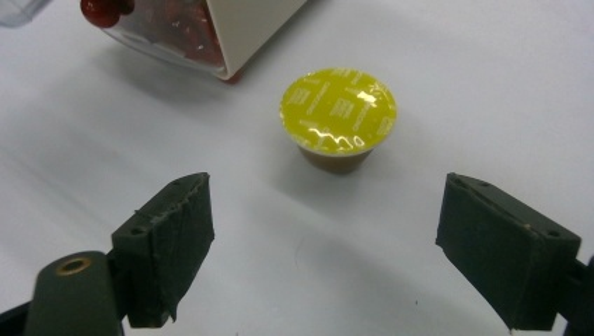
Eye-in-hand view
- Which has the larger distance to the camera, the point at (495, 66) or the yellow-lidded capsule near (338, 119)?
- Ranking the point at (495, 66) and the yellow-lidded capsule near (338, 119) by depth, the farther comes out as the point at (495, 66).
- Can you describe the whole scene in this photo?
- A small capsule-like container with a shiny yellow printed lid sits on a white surface. Behind it, at the upper left, is part of a white box with a clear section holding red items. Two black jaws reach in from the lower left and lower right.
- Estimate the camera's range to the point at (286, 219). Report lengths in meters.
- From the lens, the point at (286, 219) is about 0.152 m away.
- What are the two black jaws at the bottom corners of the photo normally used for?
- They are used for gripping and picking up objects.
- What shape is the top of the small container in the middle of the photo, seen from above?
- Its top is round, like a disc.
